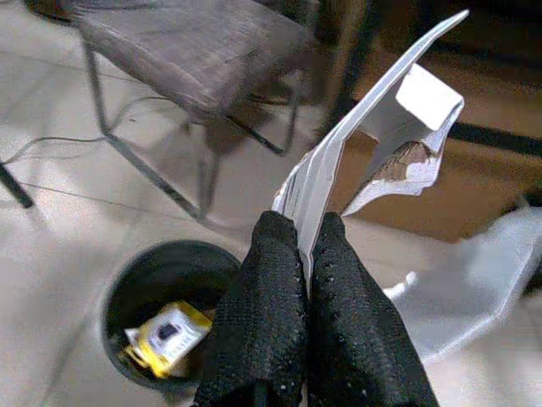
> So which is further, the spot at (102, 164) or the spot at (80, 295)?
the spot at (102, 164)
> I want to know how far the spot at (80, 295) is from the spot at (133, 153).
0.418 meters
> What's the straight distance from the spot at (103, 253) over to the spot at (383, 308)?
0.884 meters
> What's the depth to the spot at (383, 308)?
0.062 meters
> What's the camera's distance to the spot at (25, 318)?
0.731 meters
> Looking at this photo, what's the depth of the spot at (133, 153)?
1.000 meters
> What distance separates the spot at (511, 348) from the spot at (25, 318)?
1.093 meters
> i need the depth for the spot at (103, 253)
0.832 meters
